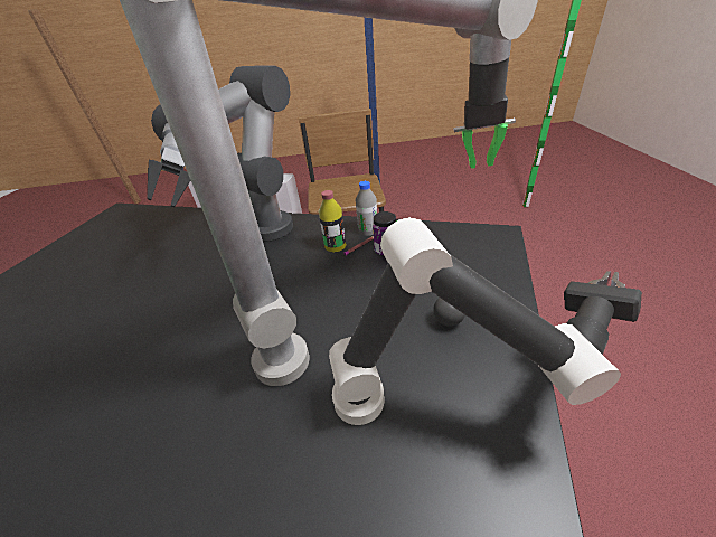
Q1. What's the z-distance of the ball located at (446, 313) from the camera? Answer in centimeters.
A1. Approximately 68.5 cm

Q2. the camera and the surface at (281, 226) less than 53 cm apart?
A2. No

Q3. Between the surface at (487, 208) and the bottle located at (365, 208), which is nearer the lens?
A3. The bottle located at (365, 208)

Q4. Range to the surface at (47, 365)? Answer in centimeters.
A4. Approximately 73.6 cm

